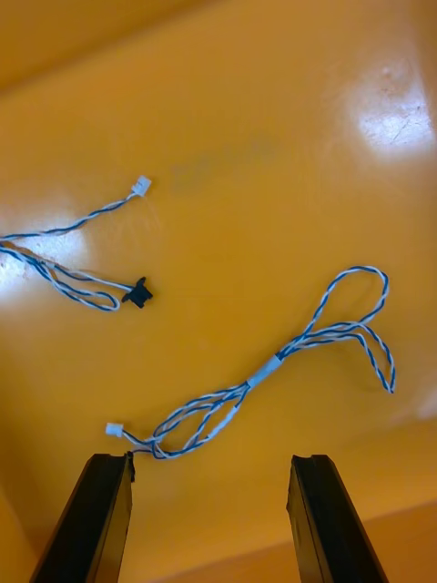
larger camera distance pixel [17, 55] or pixel [26, 251] = Pixel [26, 251].
larger camera distance pixel [358, 191] or pixel [218, 472] = Pixel [218, 472].
depth reading for pixel [207, 328] = 17.7 centimetres.
depth of pixel [282, 550] = 19.4 centimetres.
